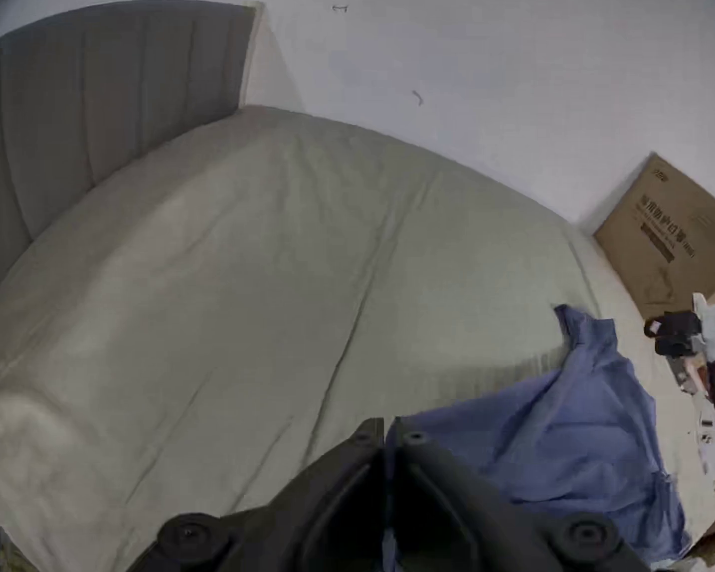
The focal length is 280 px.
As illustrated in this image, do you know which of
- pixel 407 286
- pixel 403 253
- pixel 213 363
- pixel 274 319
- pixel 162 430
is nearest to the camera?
pixel 162 430

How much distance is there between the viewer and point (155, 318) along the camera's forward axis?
9.88 inches

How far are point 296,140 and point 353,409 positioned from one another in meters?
0.650

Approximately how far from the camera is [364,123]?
88.8 cm

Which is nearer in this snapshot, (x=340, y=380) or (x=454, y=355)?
(x=340, y=380)

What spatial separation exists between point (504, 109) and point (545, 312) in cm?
73.9

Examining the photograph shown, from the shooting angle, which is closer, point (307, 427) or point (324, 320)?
point (307, 427)

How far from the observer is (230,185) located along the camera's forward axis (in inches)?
17.55

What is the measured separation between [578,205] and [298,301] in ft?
3.876

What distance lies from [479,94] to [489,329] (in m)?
0.819

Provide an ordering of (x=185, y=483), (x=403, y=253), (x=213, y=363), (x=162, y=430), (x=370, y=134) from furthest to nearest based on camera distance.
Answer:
(x=370, y=134) > (x=403, y=253) > (x=213, y=363) > (x=162, y=430) > (x=185, y=483)

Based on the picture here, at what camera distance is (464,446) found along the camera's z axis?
23.5 centimetres

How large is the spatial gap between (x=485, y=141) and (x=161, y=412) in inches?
42.67

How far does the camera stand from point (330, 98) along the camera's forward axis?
0.842 meters

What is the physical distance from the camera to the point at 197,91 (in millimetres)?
571

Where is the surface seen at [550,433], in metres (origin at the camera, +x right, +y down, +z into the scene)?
(0.232, 0.179, 0.259)

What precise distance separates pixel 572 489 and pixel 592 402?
0.520ft

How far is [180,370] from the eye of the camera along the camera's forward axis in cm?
22.5

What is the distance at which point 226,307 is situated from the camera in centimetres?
28.4

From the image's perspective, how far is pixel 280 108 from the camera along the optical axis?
0.879 metres

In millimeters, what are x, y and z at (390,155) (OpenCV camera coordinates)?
(84, -362, 734)

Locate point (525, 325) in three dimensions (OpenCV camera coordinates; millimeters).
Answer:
(260, 59, 386)

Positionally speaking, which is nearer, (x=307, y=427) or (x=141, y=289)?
(x=307, y=427)
